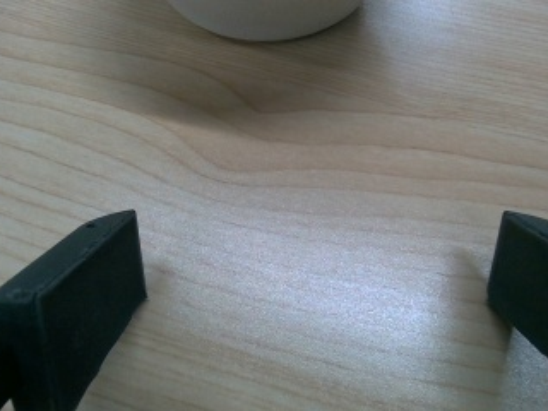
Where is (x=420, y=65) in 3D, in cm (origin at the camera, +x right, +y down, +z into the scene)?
(5.3, -5.1, 13.3)

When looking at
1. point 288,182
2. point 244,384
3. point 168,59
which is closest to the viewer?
point 244,384

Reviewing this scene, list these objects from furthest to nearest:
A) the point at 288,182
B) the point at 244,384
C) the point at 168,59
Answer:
the point at 168,59 → the point at 288,182 → the point at 244,384

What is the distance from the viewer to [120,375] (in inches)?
3.53

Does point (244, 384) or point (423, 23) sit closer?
point (244, 384)

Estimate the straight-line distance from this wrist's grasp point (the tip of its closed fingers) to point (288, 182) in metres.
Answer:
0.01

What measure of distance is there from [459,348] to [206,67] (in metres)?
0.12

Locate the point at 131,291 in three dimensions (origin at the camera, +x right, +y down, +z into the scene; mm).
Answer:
(-31, 19, 80)

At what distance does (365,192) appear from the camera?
0.363ft

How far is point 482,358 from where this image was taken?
9.0cm

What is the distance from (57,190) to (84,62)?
5.4cm

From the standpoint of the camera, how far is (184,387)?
88mm

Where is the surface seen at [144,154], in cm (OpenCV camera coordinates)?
(-4.1, -1.6, 11.8)

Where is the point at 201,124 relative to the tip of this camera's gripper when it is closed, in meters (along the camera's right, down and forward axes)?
(-0.035, -0.033, 0.011)

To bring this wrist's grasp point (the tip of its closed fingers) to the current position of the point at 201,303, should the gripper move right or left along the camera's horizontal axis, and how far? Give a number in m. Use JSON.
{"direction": "left", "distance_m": 0.030}

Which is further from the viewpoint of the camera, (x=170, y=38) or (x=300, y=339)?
(x=170, y=38)

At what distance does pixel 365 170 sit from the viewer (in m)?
0.11

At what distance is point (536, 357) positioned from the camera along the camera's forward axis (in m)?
0.09

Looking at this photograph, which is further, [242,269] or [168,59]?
[168,59]

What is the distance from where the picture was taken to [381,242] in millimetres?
104

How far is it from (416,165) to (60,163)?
11.1 cm

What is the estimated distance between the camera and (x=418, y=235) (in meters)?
0.10

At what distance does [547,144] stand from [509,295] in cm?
6.5

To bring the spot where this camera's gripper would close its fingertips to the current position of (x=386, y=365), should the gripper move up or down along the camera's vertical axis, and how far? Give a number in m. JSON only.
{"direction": "down", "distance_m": 0.032}

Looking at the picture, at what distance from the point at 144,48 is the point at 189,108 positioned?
0.04 m

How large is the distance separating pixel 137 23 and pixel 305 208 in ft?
0.34

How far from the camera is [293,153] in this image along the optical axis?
0.385 feet
